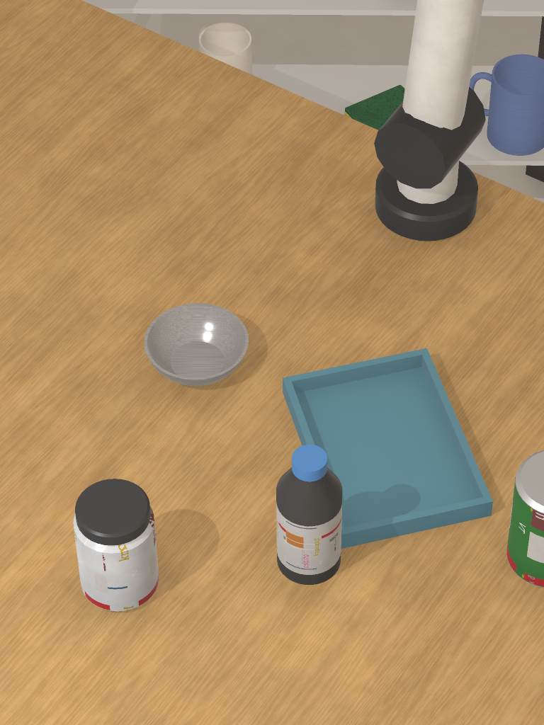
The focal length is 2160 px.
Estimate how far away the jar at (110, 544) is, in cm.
183.2
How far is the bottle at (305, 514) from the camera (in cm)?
186.1
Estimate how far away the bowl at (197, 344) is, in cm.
205.6
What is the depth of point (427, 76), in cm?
205.9
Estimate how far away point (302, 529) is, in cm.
184.9
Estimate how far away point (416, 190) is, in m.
2.172
